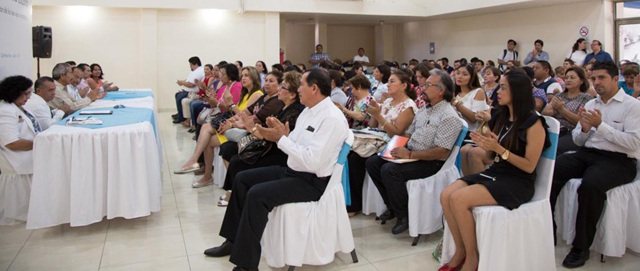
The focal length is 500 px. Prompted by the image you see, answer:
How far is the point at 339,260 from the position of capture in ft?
10.8

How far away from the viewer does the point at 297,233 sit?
9.73 feet

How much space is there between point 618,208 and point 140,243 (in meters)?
3.25

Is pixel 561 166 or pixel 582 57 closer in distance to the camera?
pixel 561 166

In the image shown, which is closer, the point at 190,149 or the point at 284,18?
the point at 190,149

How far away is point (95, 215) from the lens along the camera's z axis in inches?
149

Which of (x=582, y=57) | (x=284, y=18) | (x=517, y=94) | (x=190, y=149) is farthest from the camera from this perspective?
(x=284, y=18)

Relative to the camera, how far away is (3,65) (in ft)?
15.2

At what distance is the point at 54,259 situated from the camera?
3.38 meters

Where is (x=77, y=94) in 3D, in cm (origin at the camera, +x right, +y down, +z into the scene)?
(-327, -55, 674)

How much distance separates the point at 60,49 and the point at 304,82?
10669 millimetres

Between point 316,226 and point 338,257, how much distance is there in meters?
0.46

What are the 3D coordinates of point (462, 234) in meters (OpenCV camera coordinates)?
(0.82, 0.57, 2.87)

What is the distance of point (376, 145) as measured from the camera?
4.04m

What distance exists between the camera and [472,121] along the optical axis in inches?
171

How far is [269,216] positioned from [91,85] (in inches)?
257

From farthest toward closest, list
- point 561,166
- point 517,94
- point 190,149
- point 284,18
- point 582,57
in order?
point 284,18 → point 582,57 → point 190,149 → point 561,166 → point 517,94

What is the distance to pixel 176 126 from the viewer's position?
32.6 feet

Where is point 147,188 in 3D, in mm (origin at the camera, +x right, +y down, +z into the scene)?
(-1347, 410, 3908)

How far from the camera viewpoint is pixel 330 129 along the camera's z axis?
113 inches

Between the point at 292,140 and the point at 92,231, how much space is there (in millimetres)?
1862

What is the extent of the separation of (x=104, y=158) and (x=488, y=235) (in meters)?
2.79

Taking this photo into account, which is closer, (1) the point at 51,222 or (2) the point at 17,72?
(1) the point at 51,222
